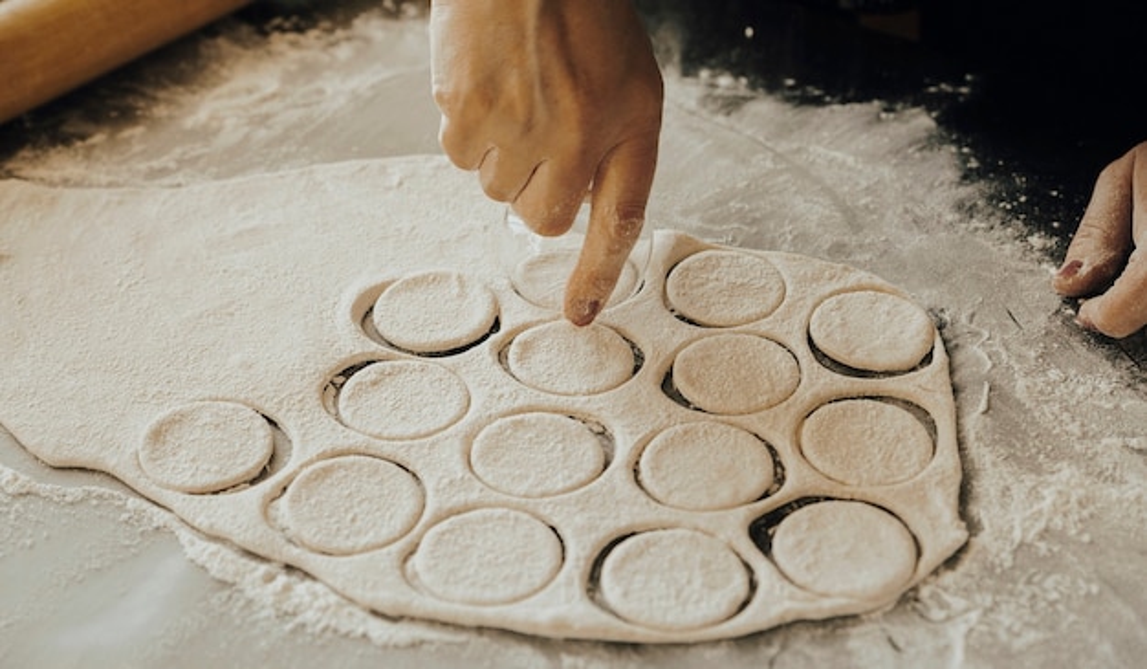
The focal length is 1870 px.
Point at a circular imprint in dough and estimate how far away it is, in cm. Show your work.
Position in the image: (488, 558)
Edges: (411, 565), (561, 550)
Size in the image = sqrt((561 - 411)**2 + (565 - 550)**2) = 151 px
Actual size ~ 6.3 cm
Depth = focal length * actual size / size in the image = 1870 * 6.3 / 151 = 78.0 cm
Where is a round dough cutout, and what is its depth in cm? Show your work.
Position in the image: (675, 580)
Edges: (601, 576), (750, 585)
Size in the image = sqrt((750 - 601)**2 + (585 - 576)**2) = 149 px
Actual size ~ 6.2 cm
Depth = focal length * actual size / size in the image = 1870 * 6.2 / 149 = 77.8 cm
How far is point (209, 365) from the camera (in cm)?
89.0
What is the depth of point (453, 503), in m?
0.811
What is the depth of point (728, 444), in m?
0.835
